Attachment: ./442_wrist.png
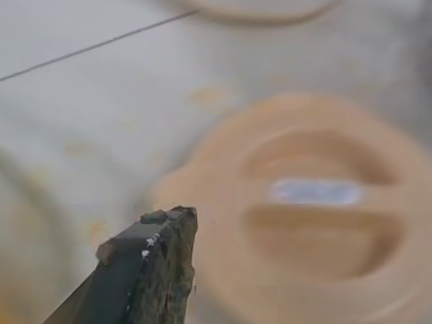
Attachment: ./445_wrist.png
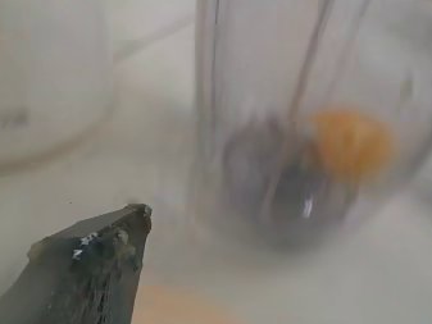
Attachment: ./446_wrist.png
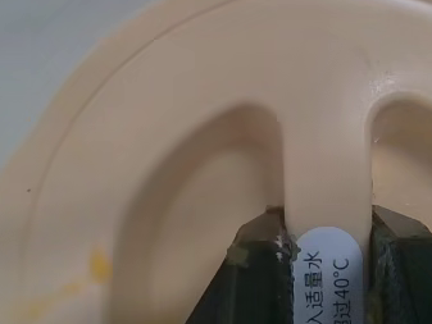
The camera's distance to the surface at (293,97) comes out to 9.6 centimetres.
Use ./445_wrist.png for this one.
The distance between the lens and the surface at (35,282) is 6.8 centimetres.
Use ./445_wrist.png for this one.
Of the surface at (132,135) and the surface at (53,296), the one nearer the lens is the surface at (53,296).
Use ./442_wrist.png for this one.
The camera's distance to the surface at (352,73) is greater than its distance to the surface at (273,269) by 11.3 centimetres.
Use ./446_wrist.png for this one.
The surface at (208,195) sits 10.9 centimetres from the camera.
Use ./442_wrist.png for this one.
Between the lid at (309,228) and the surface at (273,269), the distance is 3.0 centimetres.
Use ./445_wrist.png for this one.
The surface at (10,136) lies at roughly 24.9 centimetres from the camera.
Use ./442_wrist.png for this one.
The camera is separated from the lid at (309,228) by 21.4 centimetres.
